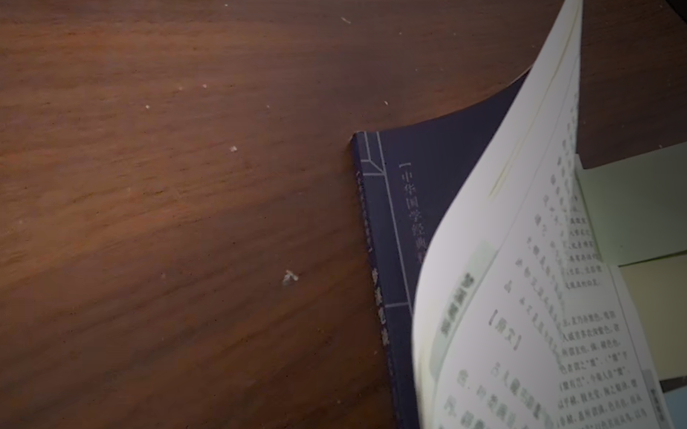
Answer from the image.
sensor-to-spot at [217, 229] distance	17.4 centimeters
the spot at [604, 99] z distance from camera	28.8 centimeters
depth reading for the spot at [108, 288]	15.8 centimeters
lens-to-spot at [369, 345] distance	17.7 centimeters
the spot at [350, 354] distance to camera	17.4 centimeters
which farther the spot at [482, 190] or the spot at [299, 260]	The spot at [299, 260]
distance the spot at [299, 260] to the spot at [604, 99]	22.4 centimeters
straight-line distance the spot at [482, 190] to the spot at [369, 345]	8.6 centimeters
